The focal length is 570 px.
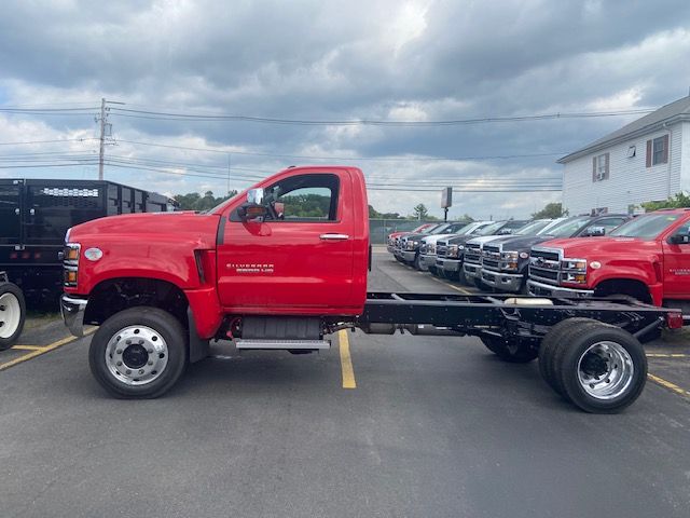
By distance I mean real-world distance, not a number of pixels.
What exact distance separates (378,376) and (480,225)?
556 inches

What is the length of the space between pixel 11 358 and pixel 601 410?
655cm

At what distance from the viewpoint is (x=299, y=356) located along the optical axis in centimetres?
721

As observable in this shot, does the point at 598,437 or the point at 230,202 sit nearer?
the point at 598,437

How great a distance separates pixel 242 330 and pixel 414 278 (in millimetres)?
11600

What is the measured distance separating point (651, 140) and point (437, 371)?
82.7 feet

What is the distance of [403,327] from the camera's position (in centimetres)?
602

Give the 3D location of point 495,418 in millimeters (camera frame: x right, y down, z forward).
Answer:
(1350, 1428, 5086)

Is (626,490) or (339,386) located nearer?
(626,490)

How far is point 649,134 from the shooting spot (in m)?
26.9

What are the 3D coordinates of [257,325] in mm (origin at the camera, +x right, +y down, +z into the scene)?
(-872, 658, 5621)

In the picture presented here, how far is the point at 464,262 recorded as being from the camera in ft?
46.9

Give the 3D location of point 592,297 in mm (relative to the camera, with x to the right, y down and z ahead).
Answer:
(3110, 481, 7121)

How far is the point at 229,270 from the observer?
5.46m

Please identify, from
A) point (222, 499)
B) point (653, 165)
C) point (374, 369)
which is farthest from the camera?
point (653, 165)

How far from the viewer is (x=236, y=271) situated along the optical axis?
5457 millimetres

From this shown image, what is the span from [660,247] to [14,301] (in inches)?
339

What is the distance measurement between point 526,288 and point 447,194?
29.0m

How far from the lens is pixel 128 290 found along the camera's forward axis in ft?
19.2

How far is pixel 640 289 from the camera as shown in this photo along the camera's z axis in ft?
25.5

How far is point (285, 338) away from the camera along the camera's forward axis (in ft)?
18.2

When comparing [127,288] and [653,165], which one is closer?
[127,288]

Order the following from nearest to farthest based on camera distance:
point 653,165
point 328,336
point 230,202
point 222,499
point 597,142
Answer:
point 222,499 < point 230,202 < point 328,336 < point 653,165 < point 597,142
